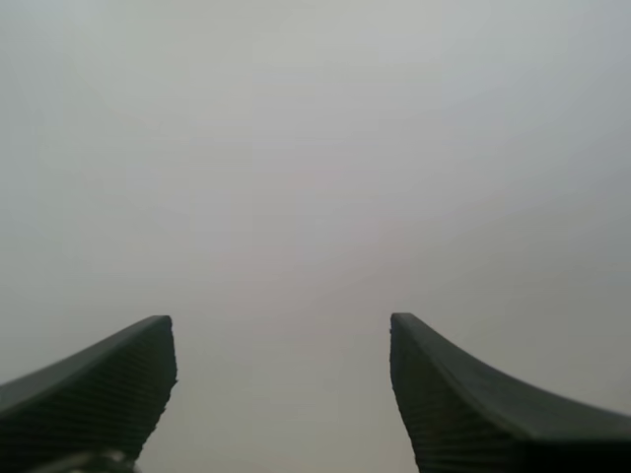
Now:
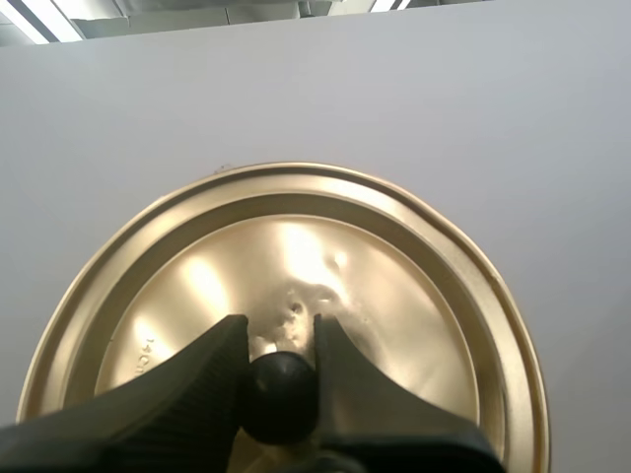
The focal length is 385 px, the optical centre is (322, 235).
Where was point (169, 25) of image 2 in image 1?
out of view
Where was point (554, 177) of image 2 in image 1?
out of view
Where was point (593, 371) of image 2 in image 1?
out of view
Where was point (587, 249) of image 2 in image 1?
out of view
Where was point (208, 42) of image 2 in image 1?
out of view
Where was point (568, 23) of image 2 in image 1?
out of view
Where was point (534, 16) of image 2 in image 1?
out of view
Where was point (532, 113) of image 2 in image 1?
out of view
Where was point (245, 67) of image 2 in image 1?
out of view
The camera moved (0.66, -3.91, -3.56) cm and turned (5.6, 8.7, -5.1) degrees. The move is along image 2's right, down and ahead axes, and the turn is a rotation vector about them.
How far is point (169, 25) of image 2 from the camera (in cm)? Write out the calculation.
In image 1: out of view, so can't triangulate
Depth: about 272.7 cm
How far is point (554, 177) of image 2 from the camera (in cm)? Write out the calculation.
In image 1: out of view, so can't triangulate
Depth: about 43.0 cm
